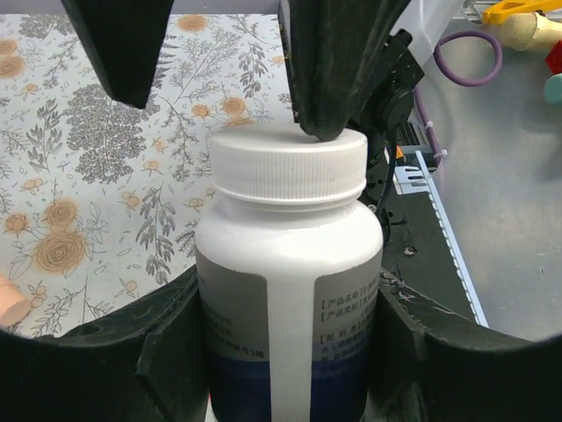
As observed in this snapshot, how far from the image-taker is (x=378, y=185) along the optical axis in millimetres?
392

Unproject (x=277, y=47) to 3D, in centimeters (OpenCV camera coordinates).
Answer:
(-0.5, -22.4, 52.1)

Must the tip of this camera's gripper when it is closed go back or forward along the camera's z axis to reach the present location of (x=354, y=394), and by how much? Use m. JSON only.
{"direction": "back", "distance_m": 0.049}

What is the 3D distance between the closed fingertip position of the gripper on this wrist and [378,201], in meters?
0.243

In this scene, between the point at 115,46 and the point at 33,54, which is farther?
the point at 33,54

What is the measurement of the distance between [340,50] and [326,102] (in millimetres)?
10

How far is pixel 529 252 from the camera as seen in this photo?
36.9cm

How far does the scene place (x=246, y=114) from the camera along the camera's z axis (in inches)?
17.77

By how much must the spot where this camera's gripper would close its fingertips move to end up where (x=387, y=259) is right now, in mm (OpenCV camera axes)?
(98, 26, 206)

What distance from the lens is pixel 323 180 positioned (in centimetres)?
8.0

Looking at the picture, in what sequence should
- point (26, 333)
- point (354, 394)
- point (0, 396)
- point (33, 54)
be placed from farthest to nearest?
1. point (33, 54)
2. point (26, 333)
3. point (354, 394)
4. point (0, 396)

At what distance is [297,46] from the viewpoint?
2.77 inches

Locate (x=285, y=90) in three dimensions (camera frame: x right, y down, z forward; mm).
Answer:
(7, -150, 476)

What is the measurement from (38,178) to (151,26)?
34.2 centimetres

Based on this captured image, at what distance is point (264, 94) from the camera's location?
1.546ft

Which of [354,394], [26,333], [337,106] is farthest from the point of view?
[26,333]

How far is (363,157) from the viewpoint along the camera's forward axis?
3.47 inches

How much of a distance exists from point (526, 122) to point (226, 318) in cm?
51.7

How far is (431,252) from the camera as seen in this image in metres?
0.361

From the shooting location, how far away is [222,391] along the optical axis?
0.100m

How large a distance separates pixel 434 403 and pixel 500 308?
0.329 m

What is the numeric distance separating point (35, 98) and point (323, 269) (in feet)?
1.616

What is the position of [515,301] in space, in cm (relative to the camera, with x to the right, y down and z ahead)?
(21.9, 8.4, 34.1)

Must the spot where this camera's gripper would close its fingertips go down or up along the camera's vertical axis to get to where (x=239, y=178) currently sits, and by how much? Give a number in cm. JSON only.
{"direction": "up", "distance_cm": 2.7}

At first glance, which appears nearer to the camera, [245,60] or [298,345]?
[298,345]

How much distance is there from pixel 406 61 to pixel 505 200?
21.2 cm

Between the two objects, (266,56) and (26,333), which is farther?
(266,56)
